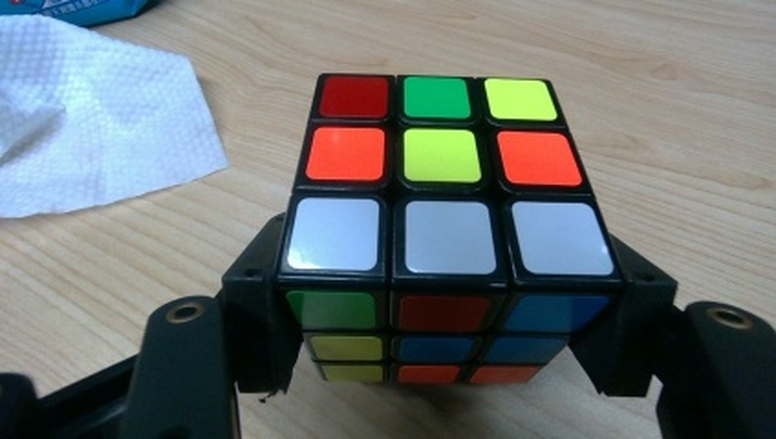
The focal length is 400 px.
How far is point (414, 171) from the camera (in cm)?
7.9
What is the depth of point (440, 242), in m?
0.070
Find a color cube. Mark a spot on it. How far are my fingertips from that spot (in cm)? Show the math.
Where the fingertips would meet: pixel (418, 242), depth ≈ 11.2 cm
Color cube: pixel (438, 227), depth ≈ 7.1 cm
Forward = object depth - fingertip depth = 7.1 - 11.2 = -4.1 cm
Right of the fingertips ≈ 0.0 cm
Down from the fingertips ≈ -0.5 cm
Total distance = sqrt(forward^2 + right^2 + down^2) = sqrt((-4.1)^2 + 0.0^2 + (-0.5)^2) = 4.1 cm
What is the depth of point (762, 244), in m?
0.144
